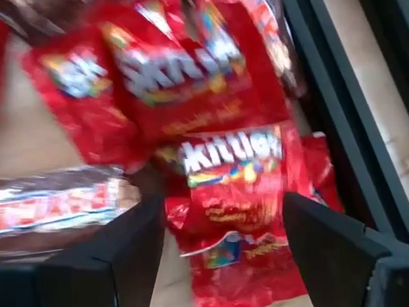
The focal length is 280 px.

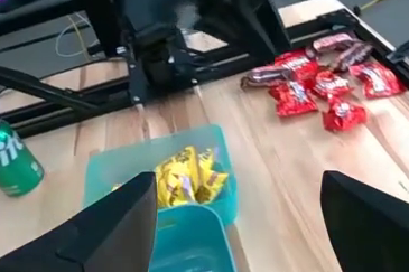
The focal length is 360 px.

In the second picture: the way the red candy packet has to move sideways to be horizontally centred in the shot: left.
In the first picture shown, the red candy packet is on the left.
